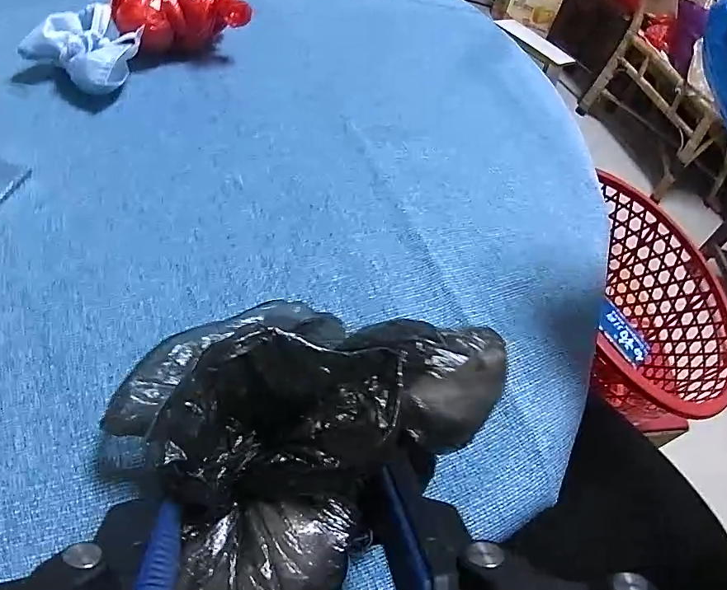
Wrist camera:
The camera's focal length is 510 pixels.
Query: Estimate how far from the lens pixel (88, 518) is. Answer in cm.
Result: 12.1cm.
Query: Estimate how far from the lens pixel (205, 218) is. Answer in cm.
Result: 20.1cm.
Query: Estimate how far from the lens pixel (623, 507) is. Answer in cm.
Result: 21.4cm.
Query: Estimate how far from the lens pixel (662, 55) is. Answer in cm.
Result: 146.6cm.
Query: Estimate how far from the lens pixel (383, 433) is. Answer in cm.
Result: 10.1cm.
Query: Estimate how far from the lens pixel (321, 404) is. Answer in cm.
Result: 10.2cm.
